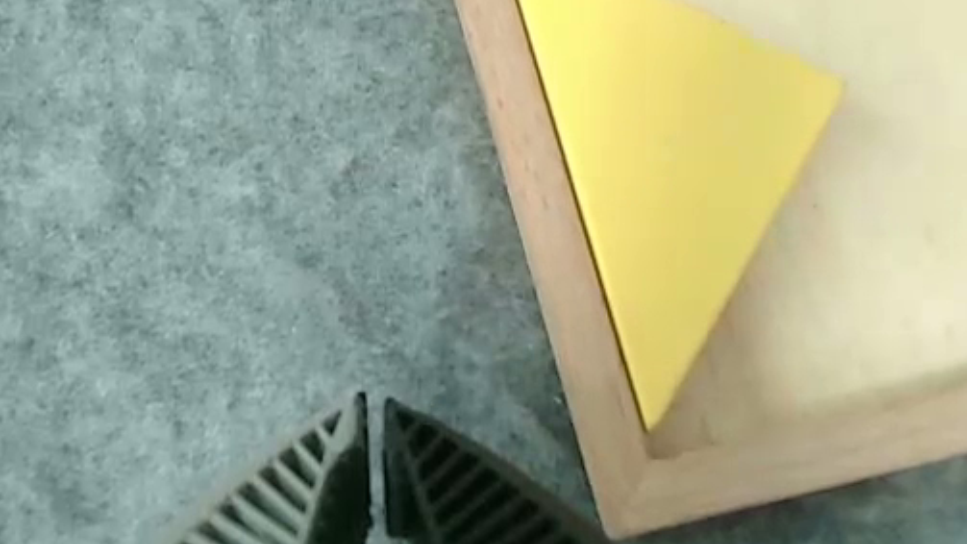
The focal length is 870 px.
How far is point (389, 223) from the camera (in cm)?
14.6
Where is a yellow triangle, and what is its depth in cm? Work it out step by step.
Location: (664, 185)
Edges: (570, 177), (839, 97)
Size in the image = sqrt((839 - 570)**2 + (177 - 97)**2) = 281 px
Real size ~ 4.3 cm
Depth = focal length * real size / size in the image = 870 * 4.3 / 281 = 13.3 cm
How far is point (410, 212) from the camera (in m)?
0.146
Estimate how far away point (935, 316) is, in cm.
13.4
